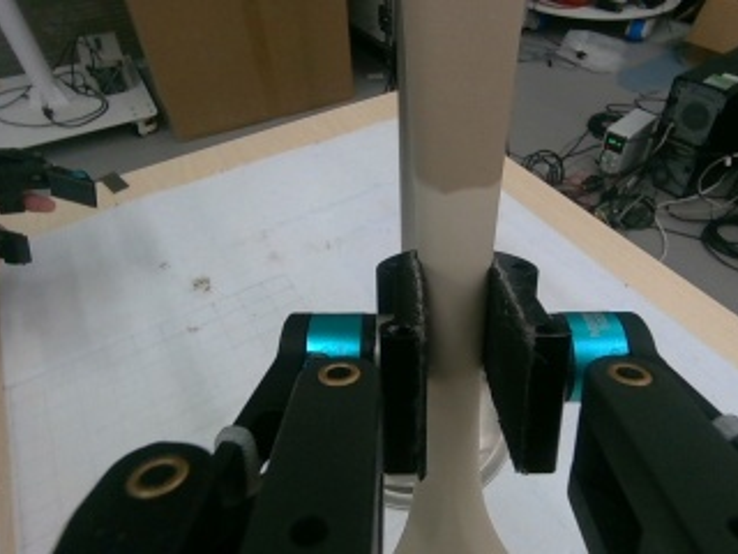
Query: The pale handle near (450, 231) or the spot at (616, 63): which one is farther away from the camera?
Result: the spot at (616, 63)
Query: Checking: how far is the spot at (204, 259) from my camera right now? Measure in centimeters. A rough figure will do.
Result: 51cm
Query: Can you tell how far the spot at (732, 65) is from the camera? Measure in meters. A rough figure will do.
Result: 1.42m
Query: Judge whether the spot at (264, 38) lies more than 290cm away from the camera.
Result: no
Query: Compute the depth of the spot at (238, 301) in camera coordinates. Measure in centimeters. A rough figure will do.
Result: 47cm
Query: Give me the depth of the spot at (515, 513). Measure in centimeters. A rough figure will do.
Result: 32cm
